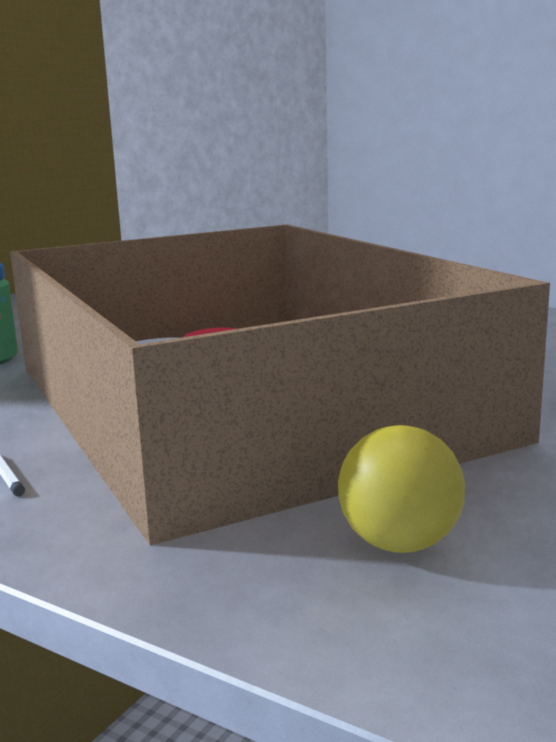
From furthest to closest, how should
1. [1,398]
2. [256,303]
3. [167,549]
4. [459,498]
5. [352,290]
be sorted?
[256,303]
[352,290]
[1,398]
[167,549]
[459,498]

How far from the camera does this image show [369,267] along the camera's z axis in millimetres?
755

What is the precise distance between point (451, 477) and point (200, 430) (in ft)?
0.473

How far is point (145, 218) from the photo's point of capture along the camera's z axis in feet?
14.677

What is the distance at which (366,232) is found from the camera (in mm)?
5159

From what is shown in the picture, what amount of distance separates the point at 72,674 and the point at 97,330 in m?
1.079

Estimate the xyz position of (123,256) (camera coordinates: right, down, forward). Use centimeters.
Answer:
(-15.8, -11.6, 82.4)

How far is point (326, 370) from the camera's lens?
0.496m

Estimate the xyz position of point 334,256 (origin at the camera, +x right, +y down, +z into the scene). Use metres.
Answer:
(0.057, -0.115, 0.809)

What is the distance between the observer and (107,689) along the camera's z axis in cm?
148.6

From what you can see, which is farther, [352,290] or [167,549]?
[352,290]

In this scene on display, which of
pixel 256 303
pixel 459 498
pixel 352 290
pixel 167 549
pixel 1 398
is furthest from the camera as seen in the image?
pixel 256 303

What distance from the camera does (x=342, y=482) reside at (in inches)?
17.56

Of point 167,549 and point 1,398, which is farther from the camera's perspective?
point 1,398

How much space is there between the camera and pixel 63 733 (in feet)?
4.596

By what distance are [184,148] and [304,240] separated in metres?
3.888

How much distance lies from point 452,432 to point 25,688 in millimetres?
1035

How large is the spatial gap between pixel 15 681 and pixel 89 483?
0.892 metres

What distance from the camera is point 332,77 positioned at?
5.084 m

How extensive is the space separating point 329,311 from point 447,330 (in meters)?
0.313

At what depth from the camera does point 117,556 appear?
46.2 cm

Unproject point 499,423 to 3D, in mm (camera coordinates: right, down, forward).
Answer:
(158, 37, 575)

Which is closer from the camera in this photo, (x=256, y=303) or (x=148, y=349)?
(x=148, y=349)
